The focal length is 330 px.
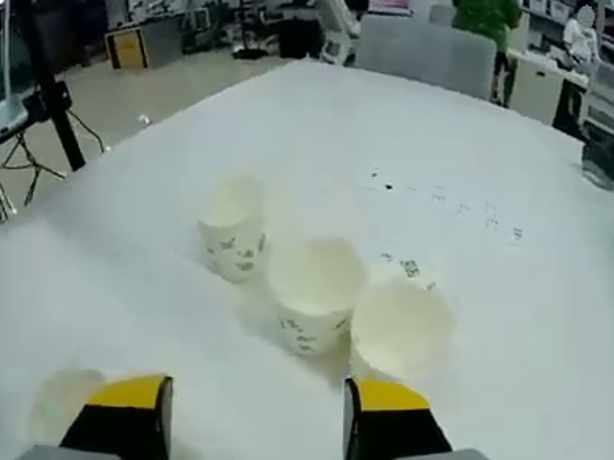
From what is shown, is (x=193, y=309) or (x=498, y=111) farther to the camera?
(x=498, y=111)

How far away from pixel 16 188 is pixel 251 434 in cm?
261.3

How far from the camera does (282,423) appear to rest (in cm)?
22.3

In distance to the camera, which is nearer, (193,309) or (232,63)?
(193,309)

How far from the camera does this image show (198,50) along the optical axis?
4.21 meters

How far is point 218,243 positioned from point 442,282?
0.24 m

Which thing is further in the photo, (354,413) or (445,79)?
(445,79)

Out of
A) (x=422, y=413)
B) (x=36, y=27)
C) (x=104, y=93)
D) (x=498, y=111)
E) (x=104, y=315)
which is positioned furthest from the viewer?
(x=104, y=93)

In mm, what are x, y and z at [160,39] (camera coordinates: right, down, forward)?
(-1897, -2602, 3587)

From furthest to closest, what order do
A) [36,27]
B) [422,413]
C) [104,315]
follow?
[36,27]
[104,315]
[422,413]

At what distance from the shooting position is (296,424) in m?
0.22

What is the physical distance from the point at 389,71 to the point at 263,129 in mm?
546

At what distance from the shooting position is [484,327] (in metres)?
0.29

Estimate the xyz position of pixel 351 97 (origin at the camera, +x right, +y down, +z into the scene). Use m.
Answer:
(0.116, -0.319, 0.752)

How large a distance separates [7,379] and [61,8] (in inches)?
238.07

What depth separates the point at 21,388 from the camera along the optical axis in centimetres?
20.1

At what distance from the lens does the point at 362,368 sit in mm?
200

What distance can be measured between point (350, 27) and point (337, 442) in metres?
2.03

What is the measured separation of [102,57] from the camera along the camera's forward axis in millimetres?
4273

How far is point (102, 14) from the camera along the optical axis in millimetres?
3853

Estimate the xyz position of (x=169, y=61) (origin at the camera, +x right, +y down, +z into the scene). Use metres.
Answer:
(-1.843, -2.370, 3.864)

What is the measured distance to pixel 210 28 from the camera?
13.530 feet

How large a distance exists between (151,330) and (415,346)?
233 mm
